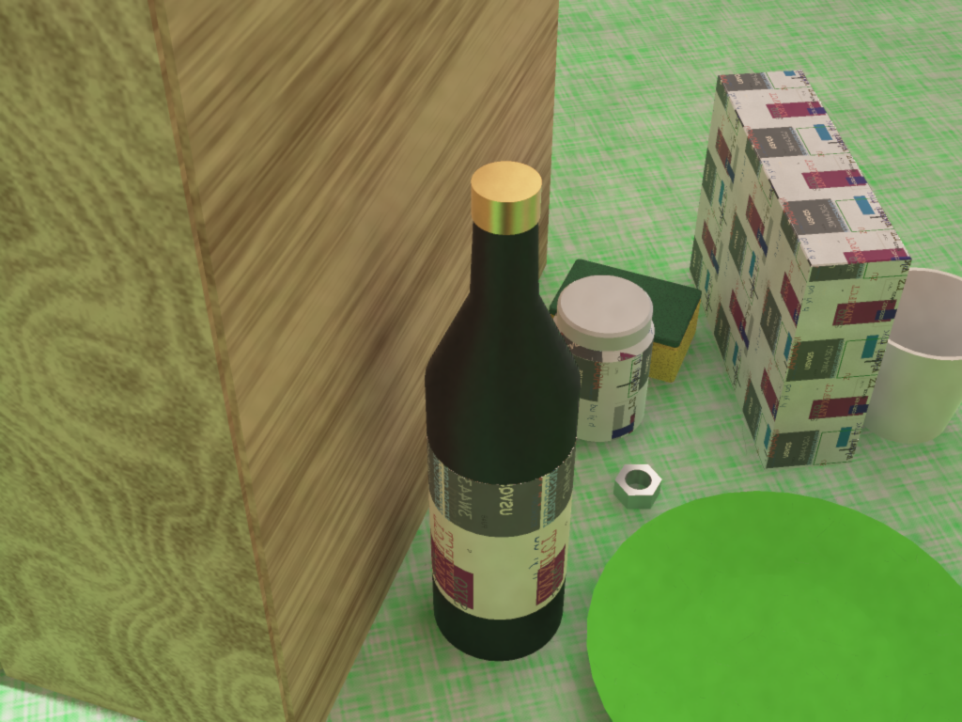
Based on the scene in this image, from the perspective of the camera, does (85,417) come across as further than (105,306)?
Yes

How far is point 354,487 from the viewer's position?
0.647 m

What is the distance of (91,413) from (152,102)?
6.59 inches

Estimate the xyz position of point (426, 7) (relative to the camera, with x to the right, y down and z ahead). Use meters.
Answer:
(-0.025, -0.163, 0.588)

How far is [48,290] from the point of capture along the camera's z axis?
1.553 feet

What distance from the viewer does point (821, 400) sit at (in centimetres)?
78.3

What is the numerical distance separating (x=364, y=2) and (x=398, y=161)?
0.099 m

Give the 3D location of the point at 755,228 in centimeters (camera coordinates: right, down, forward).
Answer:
(17.3, -8.3, 80.0)

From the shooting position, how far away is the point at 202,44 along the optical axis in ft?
1.308

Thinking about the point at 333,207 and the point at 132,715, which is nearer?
the point at 333,207

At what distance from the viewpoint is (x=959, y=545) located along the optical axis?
77.9 centimetres

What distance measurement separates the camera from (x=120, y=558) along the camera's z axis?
1.919 feet

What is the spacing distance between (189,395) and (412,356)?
8.67 inches

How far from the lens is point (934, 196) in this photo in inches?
41.11

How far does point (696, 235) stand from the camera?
3.089ft

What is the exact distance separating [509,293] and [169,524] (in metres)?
0.179

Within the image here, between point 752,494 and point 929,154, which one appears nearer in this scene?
point 752,494

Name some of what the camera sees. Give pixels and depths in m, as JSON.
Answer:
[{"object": "box", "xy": [793, 269], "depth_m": 0.736}, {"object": "jar", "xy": [608, 353], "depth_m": 0.785}]
